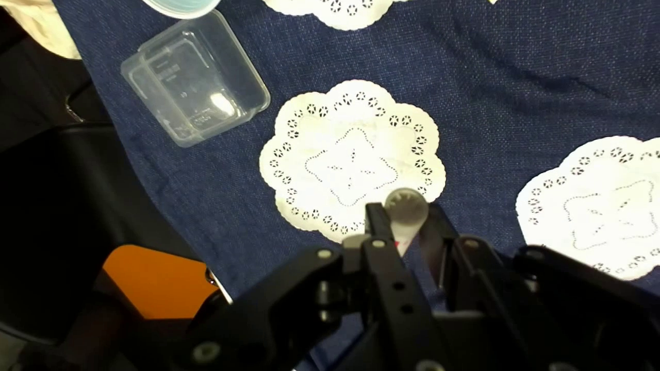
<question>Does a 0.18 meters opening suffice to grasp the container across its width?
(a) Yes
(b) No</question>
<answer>(a) Yes</answer>
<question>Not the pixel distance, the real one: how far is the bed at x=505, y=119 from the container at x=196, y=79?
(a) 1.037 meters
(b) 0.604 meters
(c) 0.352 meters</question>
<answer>(c) 0.352 meters</answer>
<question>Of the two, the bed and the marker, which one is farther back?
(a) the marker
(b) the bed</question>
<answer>(b) the bed</answer>
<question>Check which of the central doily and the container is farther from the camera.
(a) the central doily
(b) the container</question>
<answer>(a) the central doily</answer>
